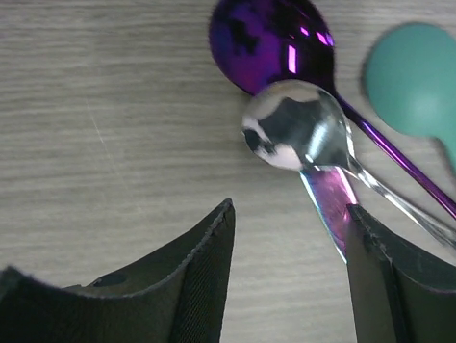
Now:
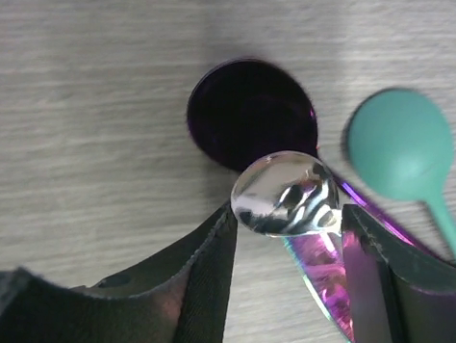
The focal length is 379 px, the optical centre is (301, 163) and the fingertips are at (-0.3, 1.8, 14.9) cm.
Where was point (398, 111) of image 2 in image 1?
[418, 47]
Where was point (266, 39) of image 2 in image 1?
out of view
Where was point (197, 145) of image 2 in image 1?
[218, 69]
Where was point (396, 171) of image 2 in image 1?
[414, 109]
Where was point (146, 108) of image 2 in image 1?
[172, 31]
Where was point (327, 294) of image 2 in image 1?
[340, 233]
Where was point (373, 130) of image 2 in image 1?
[392, 66]
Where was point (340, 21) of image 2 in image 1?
out of view
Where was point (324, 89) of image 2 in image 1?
[343, 20]
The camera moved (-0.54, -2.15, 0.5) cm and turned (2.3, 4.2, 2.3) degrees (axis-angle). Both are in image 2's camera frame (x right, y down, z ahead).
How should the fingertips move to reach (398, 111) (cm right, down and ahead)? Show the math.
In image 1: (418, 47)
Lens distortion: small
With the camera's turn undone = (418, 47) rotated by (-2.3, -4.2, -2.3) degrees = (383, 62)
Disparity in y = 62 - 111 = -49 px
Pixels from centre = 62 - 163 = -101 px
Depth = (focal length * move down - pixels from centre * move ahead) / disparity = (379 * (-2.15) - (-101) * 0.5) / (-49) = (-814.85 - (-50.5)) / (-49) = -764.35 / (-49) = 15.6 cm
Right of the camera = (x - centre x) * depth / focal length = (398 - 301) * 15.6 / 379 = 4.0 cm
Down from the camera = (y - centre y) * depth / focal length = (111 - 163) * 15.6 / 379 = -2.1 cm
Offset = (right, down, depth) - fingertips = (4.0, -2.1, 15.6) - (-0.3, 1.8, 14.9) = (4.3, -3.9, 0.7) cm
Would closing now pinch that exact spot? no
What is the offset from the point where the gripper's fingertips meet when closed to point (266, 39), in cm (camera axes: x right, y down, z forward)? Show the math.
In image 1: out of view, so can't triangulate
Depth by eye ~ 13.3 cm
Right of the camera = (x - centre x) * depth / focal length = (266 - 301) * 13.3 / 379 = -1.2 cm
Down from the camera = (y - centre y) * depth / focal length = (39 - 163) * 13.3 / 379 = -4.4 cm
Offset = (right, down, depth) - fingertips = (-1.2, -4.4, 13.3) - (-0.3, 1.8, 14.9) = (-0.9, -6.2, -1.6) cm
Would closing now pinch that exact spot? no
